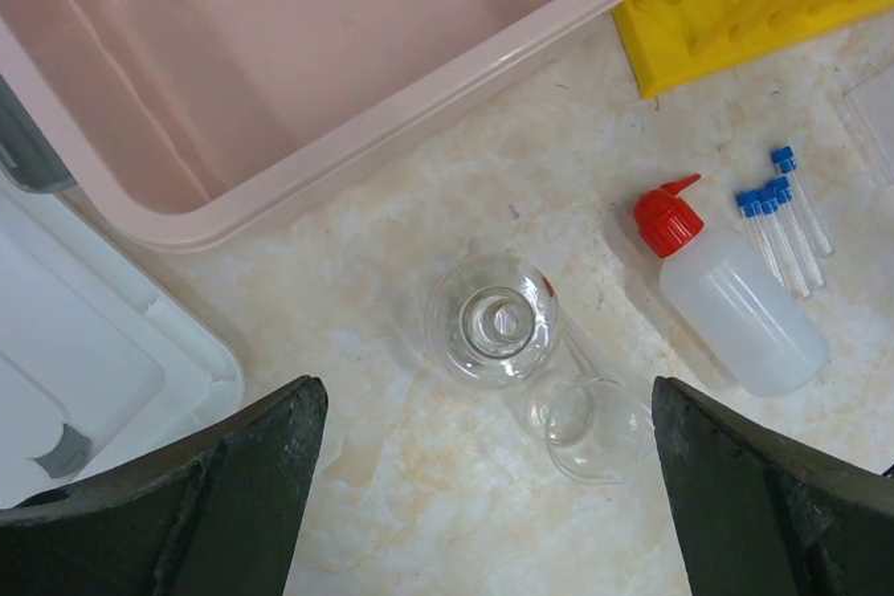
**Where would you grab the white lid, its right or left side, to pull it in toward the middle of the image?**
right

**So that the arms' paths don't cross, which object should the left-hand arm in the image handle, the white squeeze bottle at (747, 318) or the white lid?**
the white lid

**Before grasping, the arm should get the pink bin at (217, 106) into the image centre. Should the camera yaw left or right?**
left

